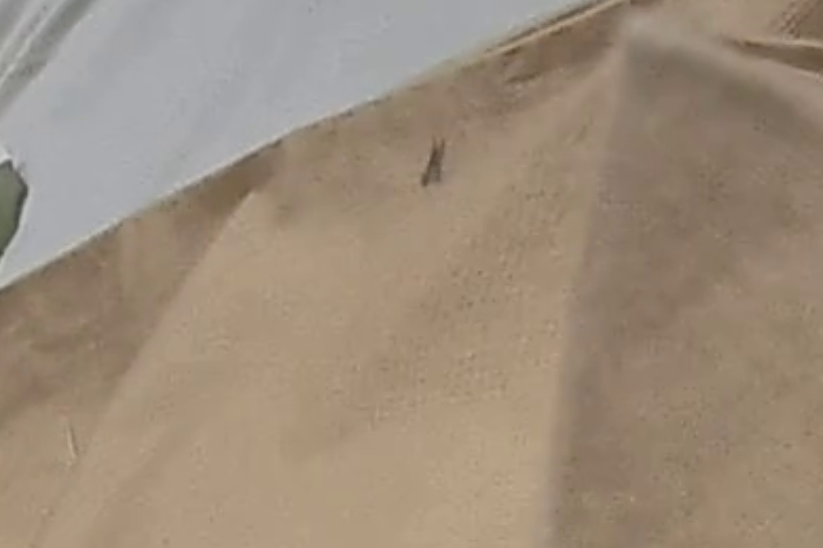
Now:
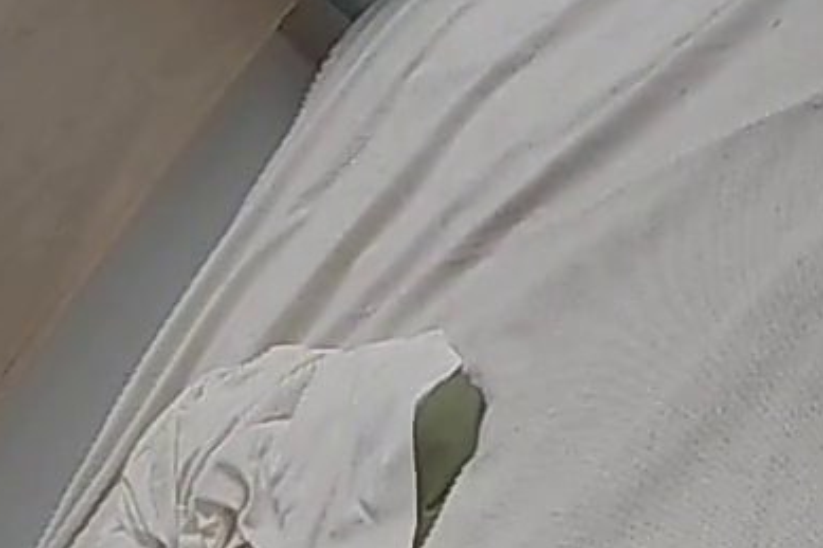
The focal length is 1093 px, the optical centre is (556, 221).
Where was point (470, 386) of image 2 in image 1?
[14, 177]
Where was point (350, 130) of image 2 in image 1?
out of view
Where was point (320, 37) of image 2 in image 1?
out of view
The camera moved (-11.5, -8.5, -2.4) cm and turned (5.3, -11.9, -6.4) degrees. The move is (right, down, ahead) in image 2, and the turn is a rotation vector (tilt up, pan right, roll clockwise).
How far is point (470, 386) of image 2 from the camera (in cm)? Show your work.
In image 1: (14, 177)
Lens distortion: too large to triangulate
Depth by eye ~ 58.9 cm
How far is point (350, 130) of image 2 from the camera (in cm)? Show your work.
In image 1: out of view, so can't triangulate
Depth by eye ~ 108.9 cm
